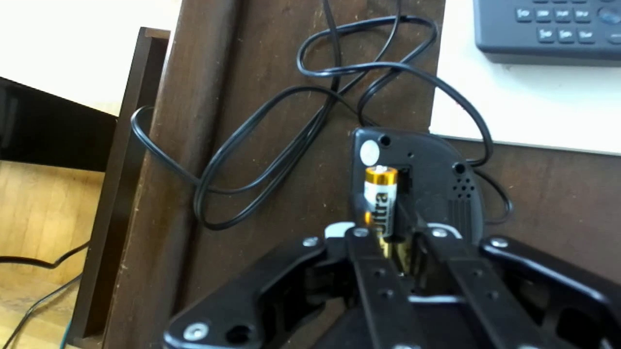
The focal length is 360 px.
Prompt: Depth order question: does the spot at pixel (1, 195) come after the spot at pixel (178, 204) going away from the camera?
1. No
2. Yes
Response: 2

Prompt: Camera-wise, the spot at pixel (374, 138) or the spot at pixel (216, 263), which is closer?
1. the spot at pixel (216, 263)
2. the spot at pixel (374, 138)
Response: 2

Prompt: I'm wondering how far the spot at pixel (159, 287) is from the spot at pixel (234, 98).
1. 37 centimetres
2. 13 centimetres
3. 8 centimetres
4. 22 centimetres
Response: 2

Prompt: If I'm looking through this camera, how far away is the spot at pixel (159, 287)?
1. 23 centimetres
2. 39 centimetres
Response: 1

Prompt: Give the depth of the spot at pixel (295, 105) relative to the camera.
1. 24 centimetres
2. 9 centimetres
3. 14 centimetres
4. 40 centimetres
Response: 1

